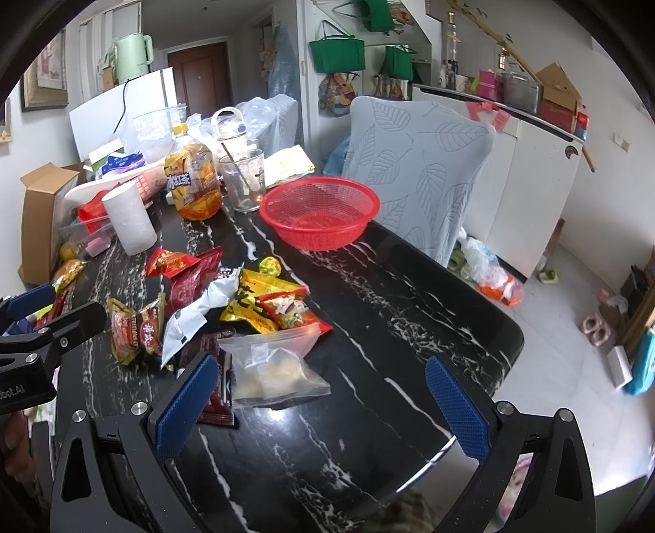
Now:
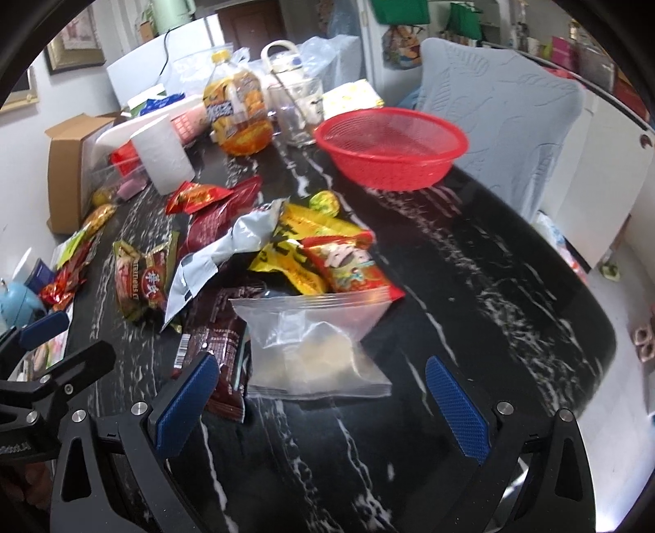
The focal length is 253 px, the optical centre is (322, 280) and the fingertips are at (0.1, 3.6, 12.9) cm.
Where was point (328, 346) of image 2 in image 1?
[285, 363]
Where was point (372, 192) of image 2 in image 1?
[306, 253]
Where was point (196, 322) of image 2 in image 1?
[188, 359]
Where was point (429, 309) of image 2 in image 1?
[351, 335]
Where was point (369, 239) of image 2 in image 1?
[304, 292]
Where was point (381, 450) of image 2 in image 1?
[332, 431]
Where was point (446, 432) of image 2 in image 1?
[375, 413]
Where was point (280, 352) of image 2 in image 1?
[255, 370]
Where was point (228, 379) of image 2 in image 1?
[219, 395]
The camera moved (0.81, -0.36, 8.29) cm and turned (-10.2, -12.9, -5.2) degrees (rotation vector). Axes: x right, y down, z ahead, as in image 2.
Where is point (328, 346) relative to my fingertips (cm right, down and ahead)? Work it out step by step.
In image 1: (285, 363)
Lens distortion: too large to triangulate
Estimated depth ≈ 13.6 cm
Right of the camera ≈ 0.4 cm
Down from the camera ≈ 3.7 cm
From the fingertips = (right, down, depth) - fingertips = (0.4, 3.7, 13.6) - (0.1, 3.6, 12.9) = (0.3, 0.1, 0.7) cm
Is that point where the fingertips would close? maybe
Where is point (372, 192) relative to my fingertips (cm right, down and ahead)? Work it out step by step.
In image 1: (306, 253)
Lens distortion: too large to triangulate
Estimated depth ≈ 26.5 cm
Right of the camera ≈ 5.6 cm
Down from the camera ≈ -9.7 cm
From the fingertips = (right, down, depth) - fingertips = (5.6, -9.7, 26.5) - (0.1, 3.6, 12.9) = (5.5, -13.3, 13.6) cm
Is that point where the fingertips would close? no
